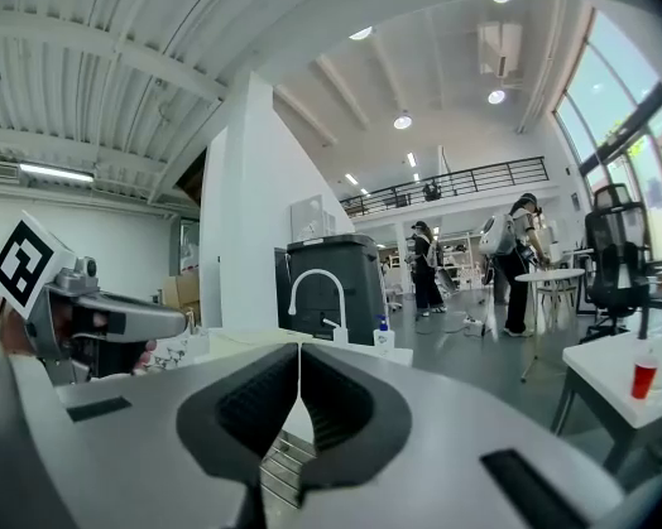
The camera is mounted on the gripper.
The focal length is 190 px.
depth of pixel <336, 248>: 109.7 cm
pixel <421, 142> vs pixel <374, 195> nearer: Pixel <421, 142>
farthest of pixel <263, 153> and pixel <341, 99>: Pixel <341, 99>
Distance (pixel <253, 86>, pixel <263, 153>): 58.0 cm
